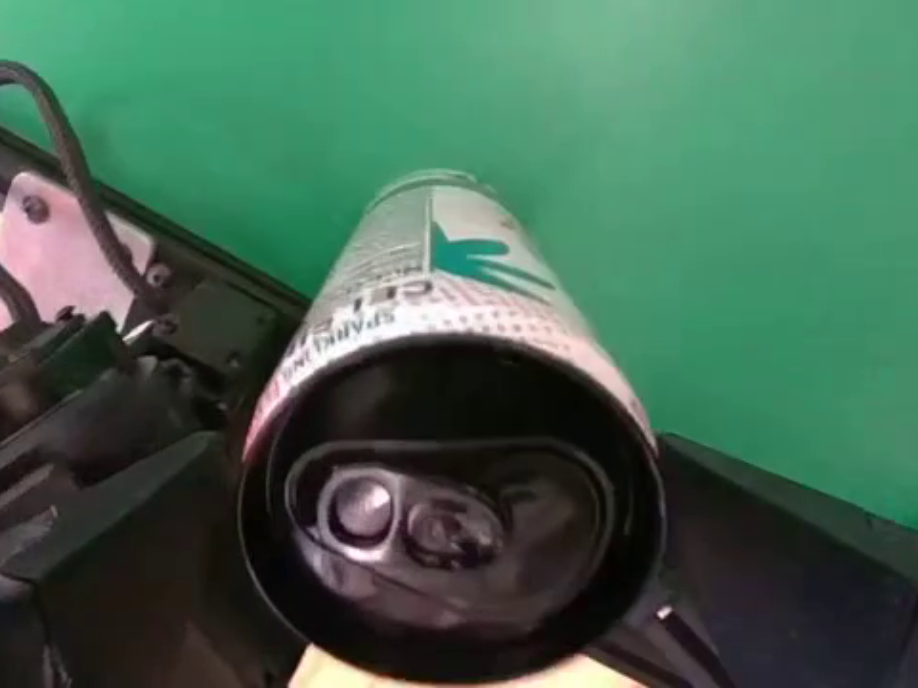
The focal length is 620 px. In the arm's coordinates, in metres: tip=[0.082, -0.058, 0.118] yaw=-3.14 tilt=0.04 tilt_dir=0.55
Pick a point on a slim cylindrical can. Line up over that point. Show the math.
Slim cylindrical can: pixel (444, 440)
Going straight down, the gripper lands at: (437, 457)
Offset right in the picture ~ 0.000 m
Offset up in the picture ~ 0.017 m
Picture right, in the arm's axes = (cos(yaw), sin(yaw)) = (cos(-3.14), sin(-3.14)) = (-1.000, -0.002)
Picture up, in the arm's axes = (-sin(yaw), cos(yaw)) = (0.002, -1.000)
Move = offset right * picture right + offset up * picture up = 0.000 * (-1.000, -0.002) + 0.017 * (0.002, -1.000) = (0.000, -0.017) m
Goal = tip + move = (0.082, -0.058) + (0.000, -0.017) = (0.082, -0.075) m
Distance to move = sqrt(0.000**2 + (-0.017)**2) = 0.017 m
Lined up before the move (within 0.02 m)? 0.017 < 0.02, so yes
